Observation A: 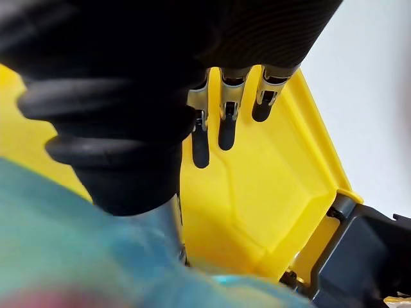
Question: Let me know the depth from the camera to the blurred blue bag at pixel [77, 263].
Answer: 7.1 centimetres

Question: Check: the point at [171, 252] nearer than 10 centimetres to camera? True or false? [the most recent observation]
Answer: true

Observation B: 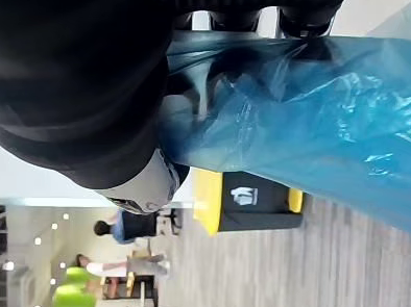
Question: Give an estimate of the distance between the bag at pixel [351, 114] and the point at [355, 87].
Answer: 0.7 centimetres

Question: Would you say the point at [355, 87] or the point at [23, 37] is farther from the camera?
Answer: the point at [355, 87]

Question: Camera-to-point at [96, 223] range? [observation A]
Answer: 8.8 centimetres

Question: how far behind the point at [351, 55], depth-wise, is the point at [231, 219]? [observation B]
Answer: 115.2 centimetres

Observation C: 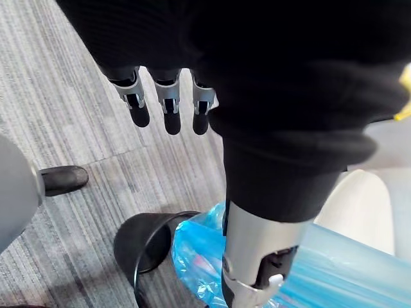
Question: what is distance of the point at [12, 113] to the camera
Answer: 43.0 centimetres

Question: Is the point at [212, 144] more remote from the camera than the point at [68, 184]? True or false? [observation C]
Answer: true

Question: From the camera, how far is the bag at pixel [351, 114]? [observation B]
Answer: 8.3 centimetres

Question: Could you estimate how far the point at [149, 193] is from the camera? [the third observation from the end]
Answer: 6.6 centimetres

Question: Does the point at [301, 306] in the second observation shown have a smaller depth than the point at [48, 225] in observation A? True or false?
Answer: false

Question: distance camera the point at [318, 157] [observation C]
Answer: 5.6 centimetres

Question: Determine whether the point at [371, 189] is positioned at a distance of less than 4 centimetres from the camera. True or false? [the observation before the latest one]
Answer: false

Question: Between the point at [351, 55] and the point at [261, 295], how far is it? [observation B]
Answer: 173.6 centimetres

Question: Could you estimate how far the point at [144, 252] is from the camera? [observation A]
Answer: 8.0 centimetres

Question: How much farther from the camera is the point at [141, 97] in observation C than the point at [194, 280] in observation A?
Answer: 6.4 centimetres

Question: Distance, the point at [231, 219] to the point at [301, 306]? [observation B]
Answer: 44.8 centimetres

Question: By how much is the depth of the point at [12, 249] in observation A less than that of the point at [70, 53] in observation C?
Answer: 42.3 centimetres

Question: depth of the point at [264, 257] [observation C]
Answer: 7.6 centimetres

